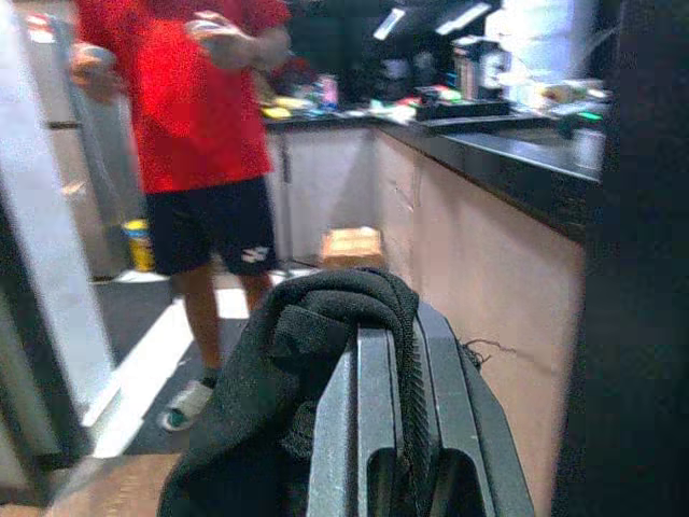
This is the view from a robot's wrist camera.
Input: Which one's further back, point column 281, row 500 or point column 82, row 484?
Output: Point column 82, row 484.
Input: Which one's further back, point column 481, row 196 or point column 487, row 401?
Output: Point column 481, row 196.
Input: Which one's further back, point column 140, row 53 or point column 491, row 419?
Output: Point column 140, row 53.
Input: Length of the straight line joining point column 140, row 53 and point column 487, row 401?
Output: 43.8 inches.
Input: Would point column 134, row 103 be more than 90 inches from the camera in this shot? Yes or no?
Output: No.
